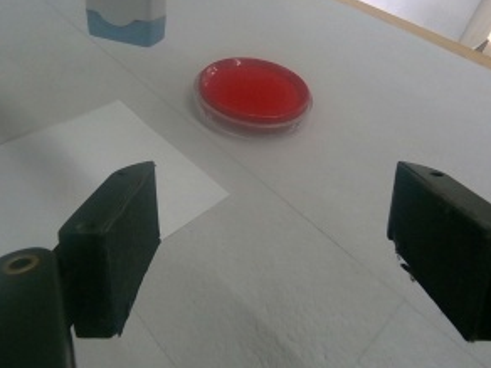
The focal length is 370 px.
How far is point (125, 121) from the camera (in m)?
0.223
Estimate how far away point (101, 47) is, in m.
0.284
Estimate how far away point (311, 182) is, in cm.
20.7
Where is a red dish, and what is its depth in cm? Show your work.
Pixel: (253, 94)
Endpoints: (195, 85), (310, 103)
Size in pixels = √((310 − 195)² + (103 − 85)²) = 116 px
Actual size ≈ 7.5 cm
Distance from the camera = focal length × actual size / size in pixels = 370 × 7.5 / 116 = 23.9 cm
